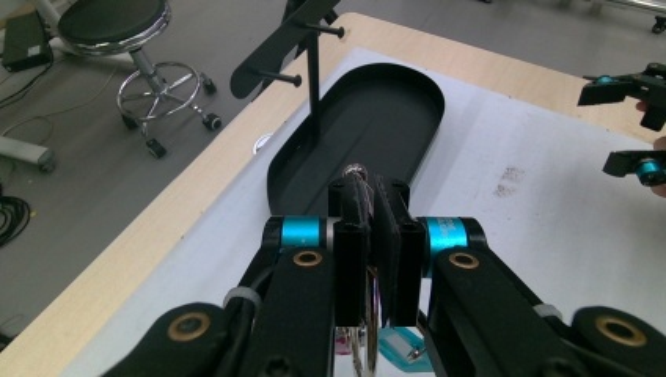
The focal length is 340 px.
Is the camera closer to the spot at pixel (324, 261) than to the spot at pixel (153, 84)?
[a] Yes [b] No
=> [a]
Is the camera closer to the spot at pixel (25, 76) than to the spot at pixel (161, 179)?
[a] No [b] Yes
=> [a]
Is the camera closer to the spot at pixel (132, 176) than to the spot at pixel (44, 47)?
[a] Yes [b] No
=> [a]
